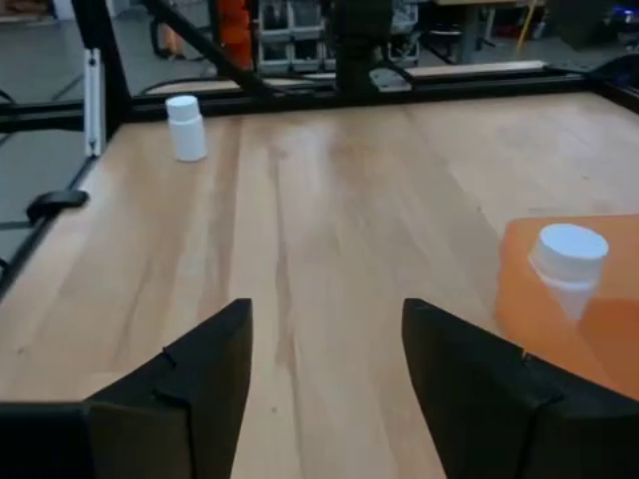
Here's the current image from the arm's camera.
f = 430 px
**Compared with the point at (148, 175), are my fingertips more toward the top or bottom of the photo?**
The fingertips are closer to the bottom edge than the point at (148, 175).

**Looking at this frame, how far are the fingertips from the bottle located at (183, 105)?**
Around 43.7 centimeters, I'd say.

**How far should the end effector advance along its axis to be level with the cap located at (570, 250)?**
12.6 centimeters more.

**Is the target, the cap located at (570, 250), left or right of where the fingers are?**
Right, as far as I can tell.

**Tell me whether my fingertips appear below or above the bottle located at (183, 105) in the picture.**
In the picture, the fingertips are below the bottle located at (183, 105).

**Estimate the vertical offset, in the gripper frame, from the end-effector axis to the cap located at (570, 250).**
Move the gripper 3.3 centimeters down.

